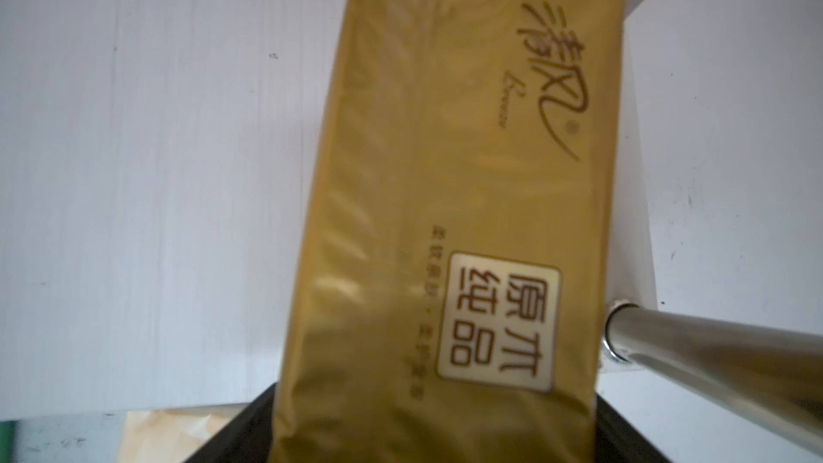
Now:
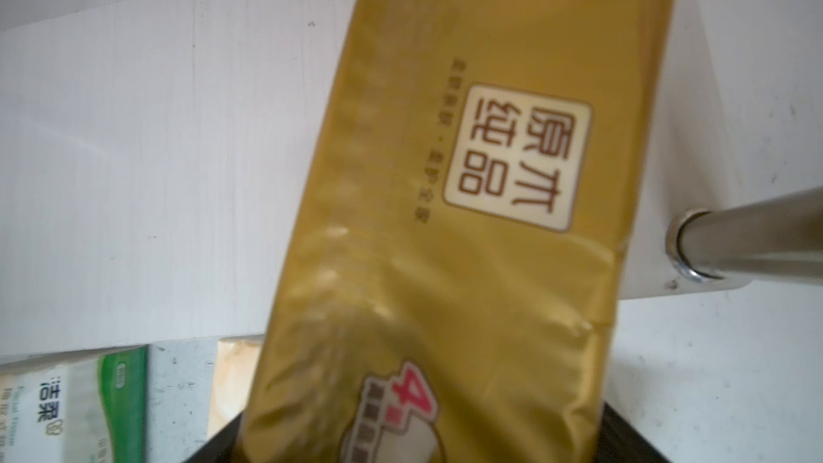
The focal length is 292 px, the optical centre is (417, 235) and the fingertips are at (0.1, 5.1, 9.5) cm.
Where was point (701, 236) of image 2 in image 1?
[624, 328]
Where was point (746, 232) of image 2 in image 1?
[659, 339]
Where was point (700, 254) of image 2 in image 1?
[621, 343]
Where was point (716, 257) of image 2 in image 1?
[633, 349]
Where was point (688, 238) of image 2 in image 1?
[614, 326]
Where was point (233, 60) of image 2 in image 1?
[169, 78]
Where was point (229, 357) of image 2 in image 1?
[142, 429]
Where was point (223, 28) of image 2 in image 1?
[157, 34]
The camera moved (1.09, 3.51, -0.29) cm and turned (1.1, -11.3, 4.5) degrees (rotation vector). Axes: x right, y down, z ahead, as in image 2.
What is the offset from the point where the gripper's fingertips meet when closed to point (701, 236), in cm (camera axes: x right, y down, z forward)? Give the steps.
In image 1: (624, 328)
Lens distortion: small, but non-square pixels can throw off triangulation
Depth by eye: about 11.9 cm
Right of the camera = (x - centre x) * depth / focal length = (701 - 417) * 11.9 / 292 = 11.6 cm
Down from the camera = (y - centre y) * depth / focal length = (236 - 235) * 11.9 / 292 = 0.0 cm
Offset = (right, down, depth) - fingertips = (11.6, 0.0, 11.9) - (0.1, 5.1, 9.5) = (11.5, -5.1, 2.4) cm
Between the fingers? no
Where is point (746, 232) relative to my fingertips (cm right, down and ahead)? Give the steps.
In image 1: (659, 339)
Lens distortion: small
Without the rotation = (659, 339) rotated by (-1.1, 11.3, -4.5) degrees = (790, 343)
Parallax in y = 343 - 232 = 111 px
Pixels from centre = 343 - 235 = 108 px
Depth = (focal length * move down - pixels from centre * move ahead) / parallax = (292 * 3.51 - 108 * (-0.29)) / 111 = (1024.92 - (-31.32)) / 111 = 1056.24 / 111 = 9.5 cm
Right of the camera = (x - centre x) * depth / focal length = (746 - 417) * 9.5 / 292 = 10.7 cm
Down from the camera = (y - centre y) * depth / focal length = (232 - 235) * 9.5 / 292 = -0.1 cm
Offset = (right, down, depth) - fingertips = (10.7, -0.1, 9.5) - (0.1, 5.1, 9.5) = (10.6, -5.2, 0.0) cm
Between the fingers? no
